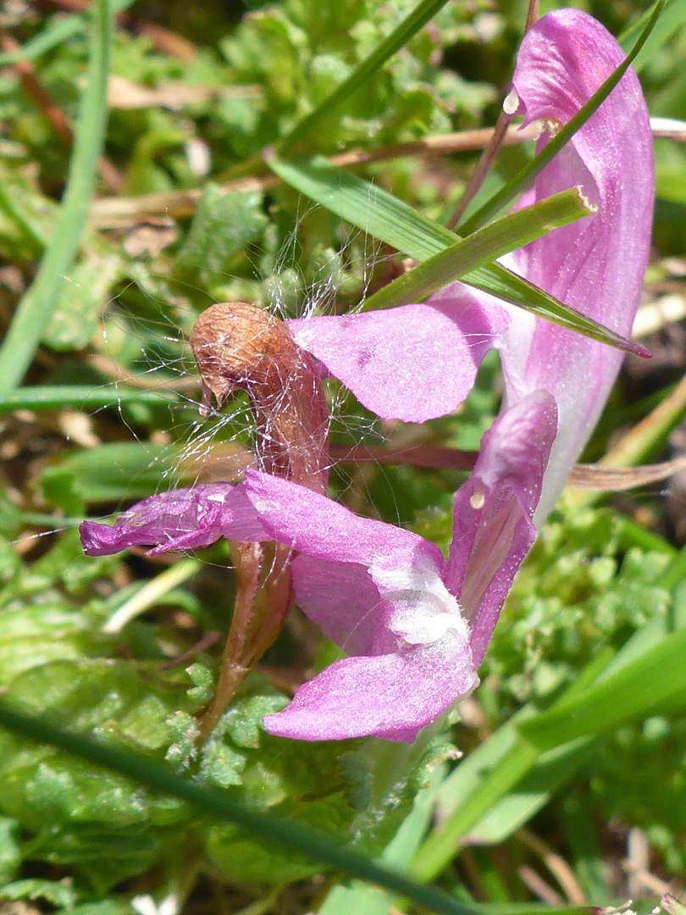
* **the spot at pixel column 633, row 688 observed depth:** 5 centimetres
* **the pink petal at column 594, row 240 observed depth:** 5 centimetres
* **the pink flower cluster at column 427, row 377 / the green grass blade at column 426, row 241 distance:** 1 centimetre
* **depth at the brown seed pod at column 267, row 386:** 4 centimetres
